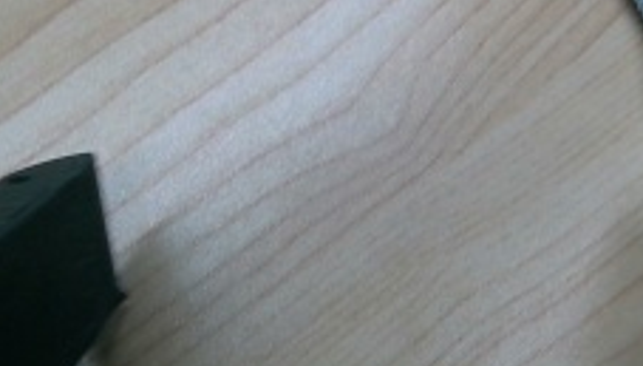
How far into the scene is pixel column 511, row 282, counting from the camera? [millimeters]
Around 129 millimeters.
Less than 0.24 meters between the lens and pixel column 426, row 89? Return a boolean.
True
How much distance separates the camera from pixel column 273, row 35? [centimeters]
Around 14.3 centimeters.
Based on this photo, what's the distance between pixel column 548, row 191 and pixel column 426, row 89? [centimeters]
Around 3.6 centimeters.
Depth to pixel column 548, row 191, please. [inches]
Around 5.3 inches.
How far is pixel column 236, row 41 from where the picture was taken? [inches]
Around 5.6 inches.
